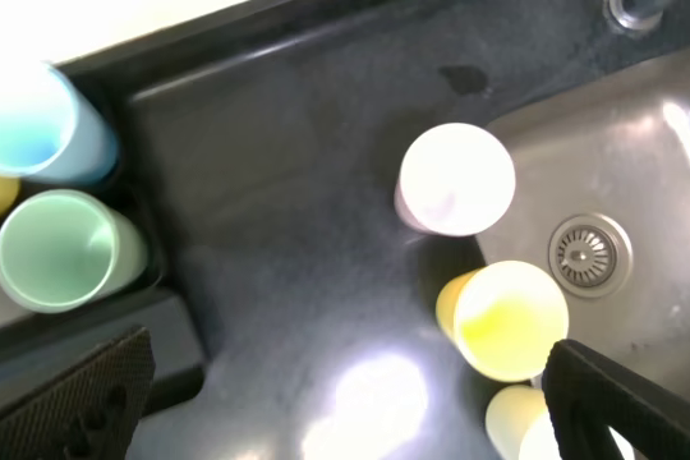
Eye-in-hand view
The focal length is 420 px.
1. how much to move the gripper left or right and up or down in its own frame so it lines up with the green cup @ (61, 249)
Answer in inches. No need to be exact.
Aligning the claw with the green cup @ (61, 249) in gripper coordinates takes 8 in to the left and 3 in down.
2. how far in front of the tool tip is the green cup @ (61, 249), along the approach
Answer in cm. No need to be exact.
That'd be 17 cm.
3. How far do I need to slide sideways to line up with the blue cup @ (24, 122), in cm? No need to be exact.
22 cm to the left, roughly.
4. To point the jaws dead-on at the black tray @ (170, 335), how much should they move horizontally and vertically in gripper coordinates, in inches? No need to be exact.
The gripper should go 6 in to the left and 6 in down.
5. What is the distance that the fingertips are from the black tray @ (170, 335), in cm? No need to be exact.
About 28 cm from the black tray @ (170, 335).
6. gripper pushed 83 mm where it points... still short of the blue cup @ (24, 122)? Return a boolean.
true
